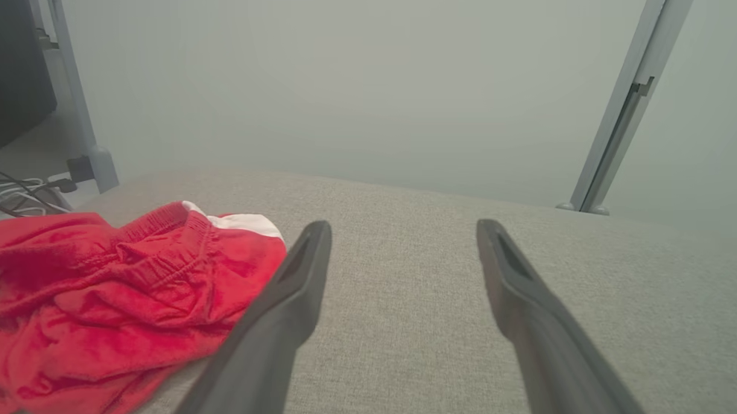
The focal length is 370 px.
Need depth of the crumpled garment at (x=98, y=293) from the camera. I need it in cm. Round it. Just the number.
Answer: 20
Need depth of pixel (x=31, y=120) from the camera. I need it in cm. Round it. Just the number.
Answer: 142
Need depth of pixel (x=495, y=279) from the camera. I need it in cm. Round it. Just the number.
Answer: 8
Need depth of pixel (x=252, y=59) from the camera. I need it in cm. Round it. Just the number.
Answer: 65
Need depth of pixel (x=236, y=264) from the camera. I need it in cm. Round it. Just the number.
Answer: 26
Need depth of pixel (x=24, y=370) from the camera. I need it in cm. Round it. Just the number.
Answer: 19
